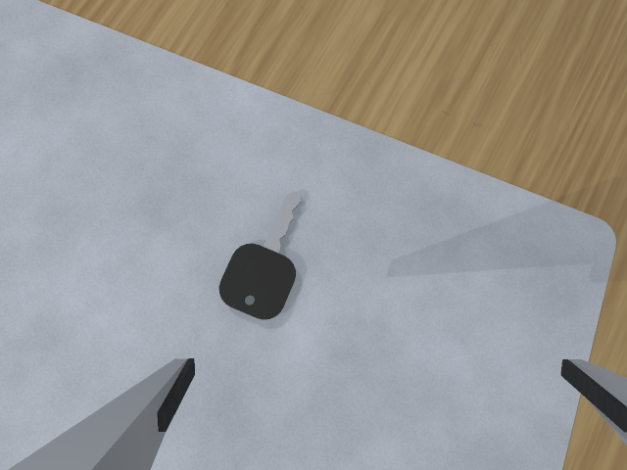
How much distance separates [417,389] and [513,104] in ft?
0.444

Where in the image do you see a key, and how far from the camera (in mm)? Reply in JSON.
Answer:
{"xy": [262, 270], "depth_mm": 187}

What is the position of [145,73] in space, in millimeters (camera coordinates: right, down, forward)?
(-73, -70, 203)

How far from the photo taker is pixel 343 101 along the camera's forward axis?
0.208m

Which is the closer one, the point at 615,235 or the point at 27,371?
the point at 27,371

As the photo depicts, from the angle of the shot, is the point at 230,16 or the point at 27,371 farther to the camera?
the point at 230,16

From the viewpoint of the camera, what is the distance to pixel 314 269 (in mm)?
192

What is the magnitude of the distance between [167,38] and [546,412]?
0.227 meters

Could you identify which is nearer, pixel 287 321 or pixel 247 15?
pixel 287 321

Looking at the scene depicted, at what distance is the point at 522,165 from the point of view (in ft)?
0.686

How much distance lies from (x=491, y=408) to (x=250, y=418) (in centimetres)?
9.6

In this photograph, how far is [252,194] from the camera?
0.644ft

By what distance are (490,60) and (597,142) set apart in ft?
0.203

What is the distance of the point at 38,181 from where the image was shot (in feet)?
0.624

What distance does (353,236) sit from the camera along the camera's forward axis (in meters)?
0.196

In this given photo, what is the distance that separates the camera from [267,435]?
179 millimetres

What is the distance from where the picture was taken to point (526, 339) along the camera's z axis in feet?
0.636

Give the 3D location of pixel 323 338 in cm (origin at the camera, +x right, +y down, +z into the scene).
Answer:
(0.4, 4.2, 18.7)
